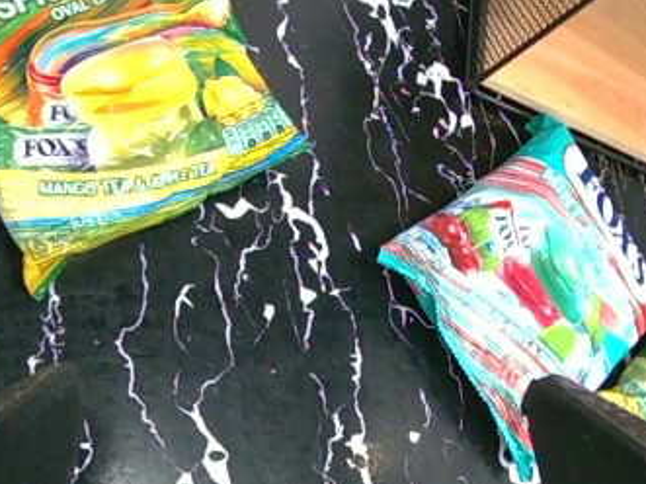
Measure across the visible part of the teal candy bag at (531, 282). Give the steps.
Actual span: about 12.3 cm
Edges: (469, 190), (600, 385)
Apparent span = sqrt((600 - 469)^2 + (385 - 190)^2) = 235 px
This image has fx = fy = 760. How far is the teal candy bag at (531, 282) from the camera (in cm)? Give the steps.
Depth = focal length * actual span / apparent span = 760 * 12.3 / 235 = 39.8 cm
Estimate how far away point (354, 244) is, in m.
0.362
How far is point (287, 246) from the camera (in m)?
0.345
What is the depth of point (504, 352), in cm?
35.9
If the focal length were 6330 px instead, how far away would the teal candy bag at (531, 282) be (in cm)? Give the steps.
Depth = focal length * actual span / apparent span = 6330 * 12.3 / 235 = 331.3 cm
